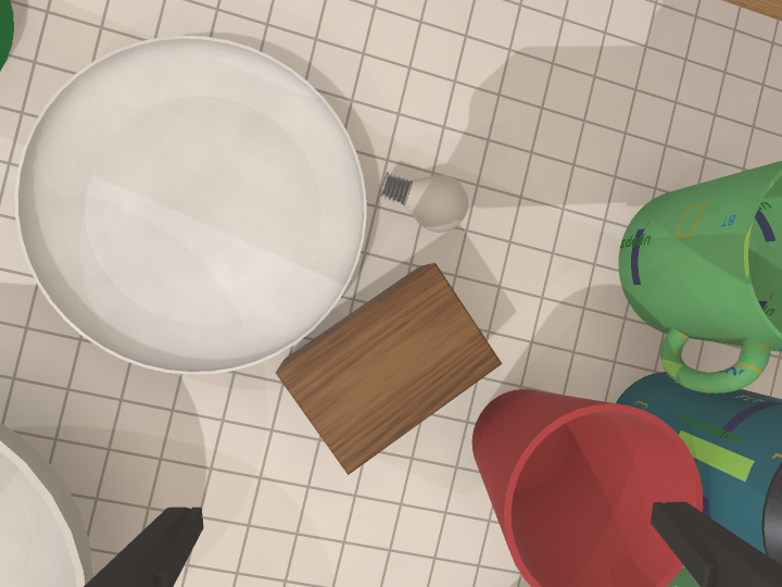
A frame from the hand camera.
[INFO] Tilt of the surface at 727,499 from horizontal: 90 degrees
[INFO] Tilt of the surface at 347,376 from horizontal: 0 degrees
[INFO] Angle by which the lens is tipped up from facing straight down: 7 degrees
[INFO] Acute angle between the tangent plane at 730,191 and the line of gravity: 0 degrees
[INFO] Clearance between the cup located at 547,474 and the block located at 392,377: 2cm
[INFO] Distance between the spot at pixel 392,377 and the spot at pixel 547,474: 12cm
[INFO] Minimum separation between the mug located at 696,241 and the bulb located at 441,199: 10cm
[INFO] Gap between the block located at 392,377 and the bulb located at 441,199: 2cm
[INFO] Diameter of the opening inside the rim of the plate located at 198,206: 16cm
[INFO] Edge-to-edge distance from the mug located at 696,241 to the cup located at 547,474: 4cm
